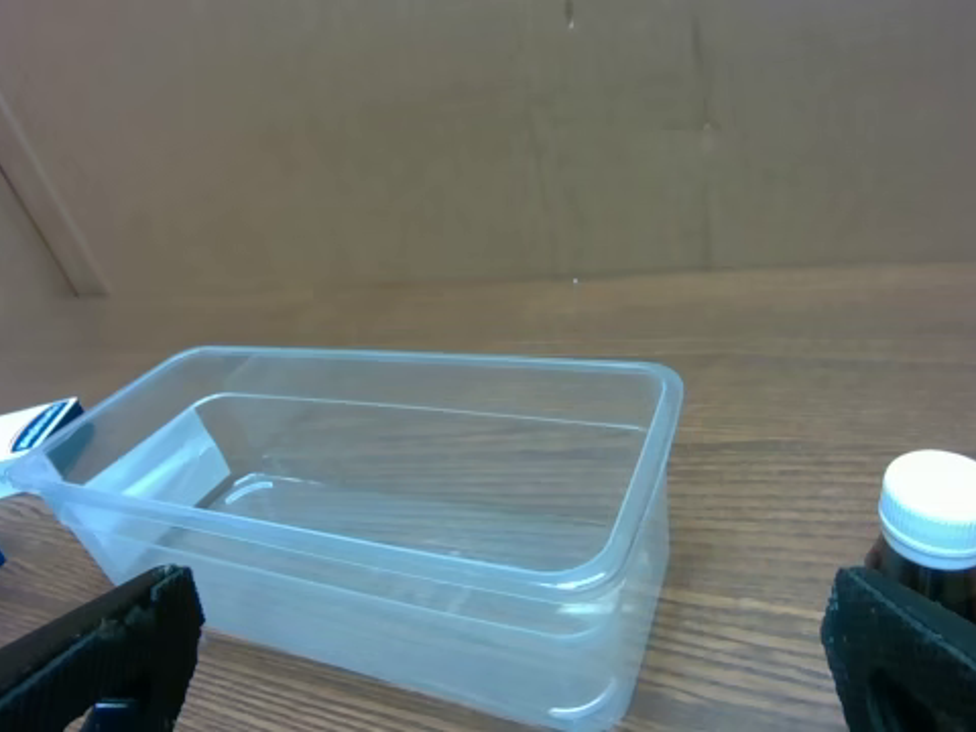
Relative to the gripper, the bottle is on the right.
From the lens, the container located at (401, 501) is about 40.6 centimeters away.
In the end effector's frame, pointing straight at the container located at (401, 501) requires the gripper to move down.
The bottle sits 16.3 centimeters from the camera.
